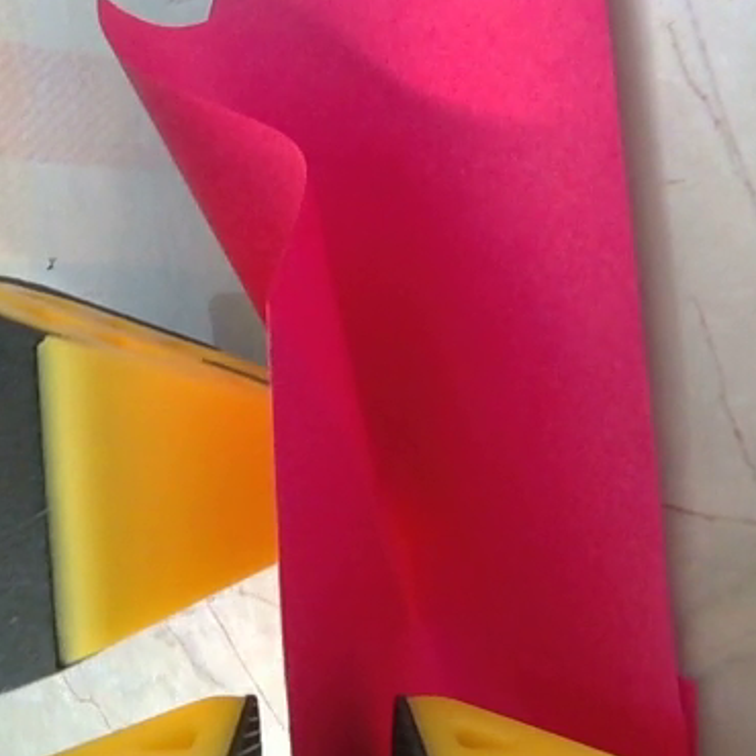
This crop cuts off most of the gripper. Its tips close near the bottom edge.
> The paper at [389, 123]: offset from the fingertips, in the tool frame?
Right: 0.8 centimeters, up: 6.2 centimeters, forward: 4.5 centimeters
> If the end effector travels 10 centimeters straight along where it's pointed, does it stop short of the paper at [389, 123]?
Nope
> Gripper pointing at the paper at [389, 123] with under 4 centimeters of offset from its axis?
Nope
